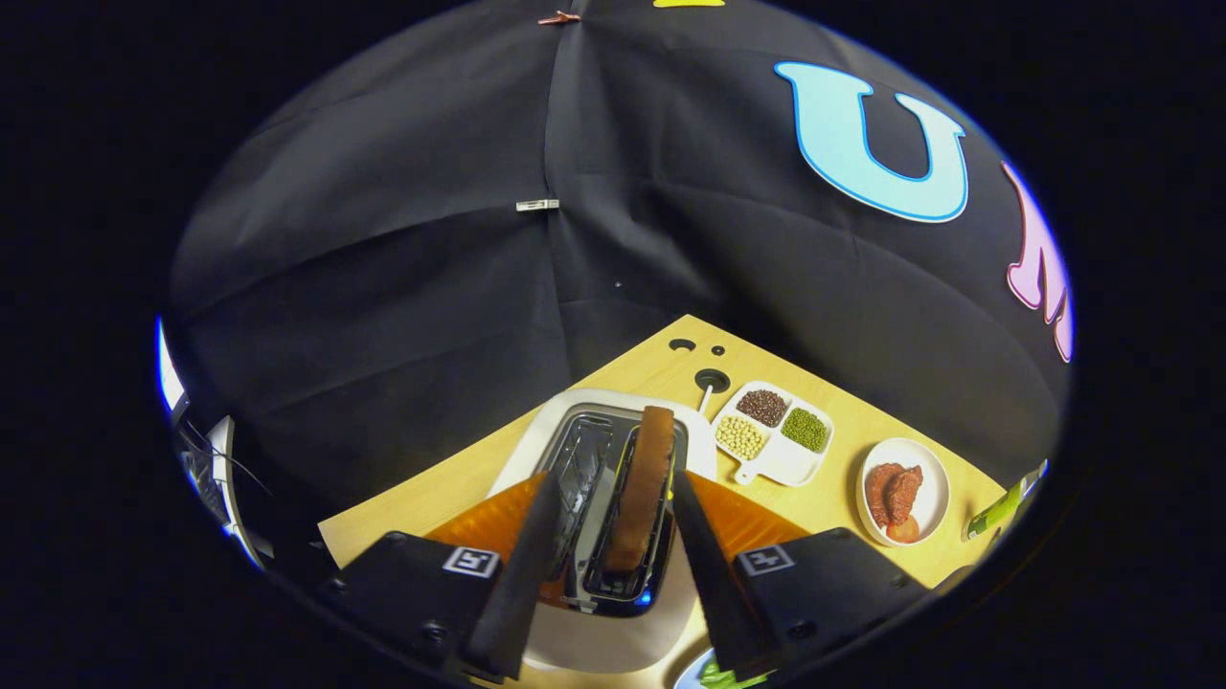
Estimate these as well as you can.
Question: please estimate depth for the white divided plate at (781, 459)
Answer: about 32.9 centimetres

